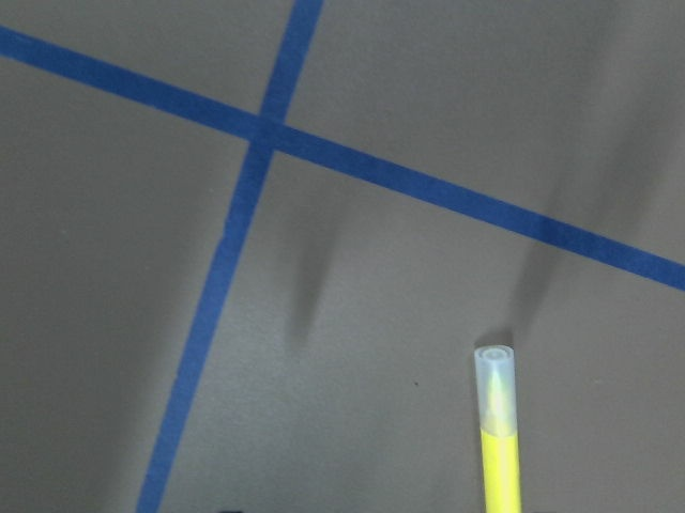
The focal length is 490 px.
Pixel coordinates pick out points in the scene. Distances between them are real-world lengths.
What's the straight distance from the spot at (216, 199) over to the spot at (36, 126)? Estimated: 7 centimeters.
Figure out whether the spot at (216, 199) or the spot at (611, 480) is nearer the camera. I'd say the spot at (216, 199).
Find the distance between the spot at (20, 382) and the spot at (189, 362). It comes to 7 centimeters.
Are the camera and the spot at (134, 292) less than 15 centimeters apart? No
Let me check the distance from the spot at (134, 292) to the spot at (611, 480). Somewhere around 23 centimeters.
